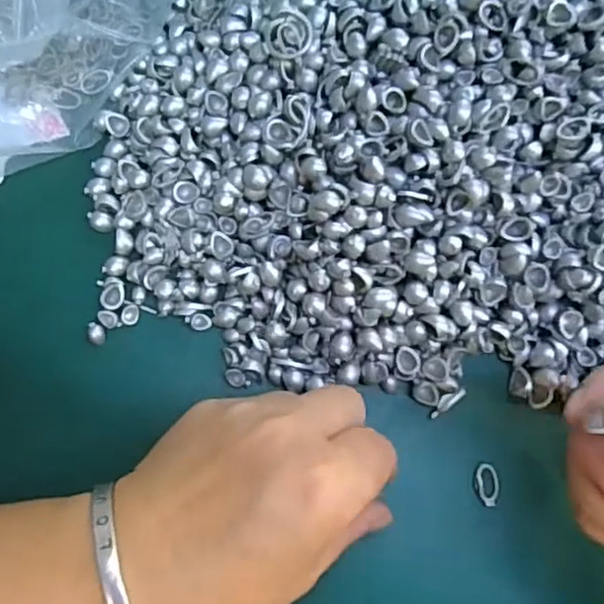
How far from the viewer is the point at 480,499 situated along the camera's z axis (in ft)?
0.934

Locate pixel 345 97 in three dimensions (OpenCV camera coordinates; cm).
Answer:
(1.8, -9.0, 28.3)

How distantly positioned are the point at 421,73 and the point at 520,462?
6.93 inches

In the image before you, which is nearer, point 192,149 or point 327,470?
point 327,470

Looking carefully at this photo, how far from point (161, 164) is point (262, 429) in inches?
5.43

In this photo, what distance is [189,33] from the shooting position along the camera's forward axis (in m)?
0.301

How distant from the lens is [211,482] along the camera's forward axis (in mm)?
211

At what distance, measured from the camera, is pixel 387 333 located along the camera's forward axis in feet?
0.924

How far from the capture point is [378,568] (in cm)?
27.4

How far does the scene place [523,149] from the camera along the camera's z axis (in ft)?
0.942

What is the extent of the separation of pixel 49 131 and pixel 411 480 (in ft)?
0.766

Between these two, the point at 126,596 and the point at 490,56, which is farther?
the point at 490,56

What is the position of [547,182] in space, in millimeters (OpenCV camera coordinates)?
(104, -51, 286)

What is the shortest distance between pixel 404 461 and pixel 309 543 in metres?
0.092

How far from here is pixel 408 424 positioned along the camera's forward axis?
289 mm

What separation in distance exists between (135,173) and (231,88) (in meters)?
0.059

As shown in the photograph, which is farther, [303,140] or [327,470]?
[303,140]

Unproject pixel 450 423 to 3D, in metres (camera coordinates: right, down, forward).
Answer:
(0.064, 0.054, 0.290)

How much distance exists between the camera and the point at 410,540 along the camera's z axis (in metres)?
0.279

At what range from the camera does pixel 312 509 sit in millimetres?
204
